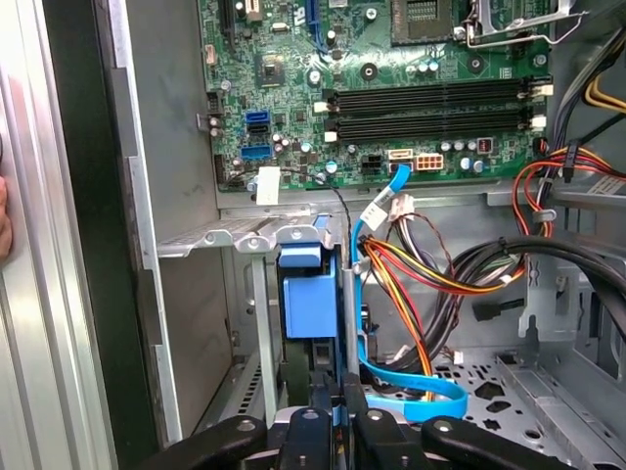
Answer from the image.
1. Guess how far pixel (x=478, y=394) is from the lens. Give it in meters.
0.273 m.
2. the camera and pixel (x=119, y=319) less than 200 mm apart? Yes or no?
Yes.
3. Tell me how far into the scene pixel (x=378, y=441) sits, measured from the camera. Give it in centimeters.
9.7 cm.
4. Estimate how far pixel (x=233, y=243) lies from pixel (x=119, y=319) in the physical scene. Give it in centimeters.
5.3 cm.
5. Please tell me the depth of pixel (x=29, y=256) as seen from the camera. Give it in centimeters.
33.9 cm.
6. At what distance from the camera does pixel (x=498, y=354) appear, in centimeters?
31.9 cm.
